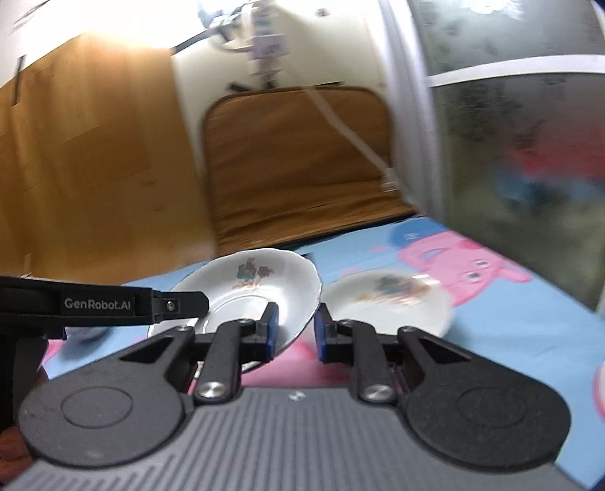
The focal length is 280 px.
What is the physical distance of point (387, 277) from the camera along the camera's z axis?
0.24 m

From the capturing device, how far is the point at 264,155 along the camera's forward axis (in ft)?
1.62

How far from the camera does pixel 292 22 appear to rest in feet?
1.44

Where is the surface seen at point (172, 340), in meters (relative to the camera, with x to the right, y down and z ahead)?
(-0.039, 0.031, 0.080)

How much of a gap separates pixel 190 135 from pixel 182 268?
9.68 inches

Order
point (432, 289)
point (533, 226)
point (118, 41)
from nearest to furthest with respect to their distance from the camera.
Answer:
point (432, 289)
point (533, 226)
point (118, 41)

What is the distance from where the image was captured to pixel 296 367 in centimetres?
20.3

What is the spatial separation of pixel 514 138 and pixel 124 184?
0.69m

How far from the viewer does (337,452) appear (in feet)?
0.13

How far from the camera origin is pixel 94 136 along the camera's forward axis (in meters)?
0.42

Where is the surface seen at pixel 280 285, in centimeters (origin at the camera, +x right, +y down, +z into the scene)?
(-1.0, 2.7, 17.9)

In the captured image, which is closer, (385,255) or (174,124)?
(385,255)

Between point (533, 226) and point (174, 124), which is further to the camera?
point (174, 124)

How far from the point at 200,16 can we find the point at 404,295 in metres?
0.49

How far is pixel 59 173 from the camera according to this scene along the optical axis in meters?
0.42

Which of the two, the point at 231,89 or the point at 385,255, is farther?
the point at 231,89

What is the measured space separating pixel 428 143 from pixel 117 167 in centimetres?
62.5

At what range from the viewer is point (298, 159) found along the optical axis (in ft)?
1.67

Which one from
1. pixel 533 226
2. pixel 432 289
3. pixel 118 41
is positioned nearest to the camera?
pixel 432 289

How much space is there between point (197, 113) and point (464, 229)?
575mm

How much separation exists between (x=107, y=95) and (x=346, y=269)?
531 mm

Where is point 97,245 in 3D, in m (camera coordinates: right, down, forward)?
(-0.416, 0.005, 0.492)

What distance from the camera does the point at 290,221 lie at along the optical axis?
0.52 m
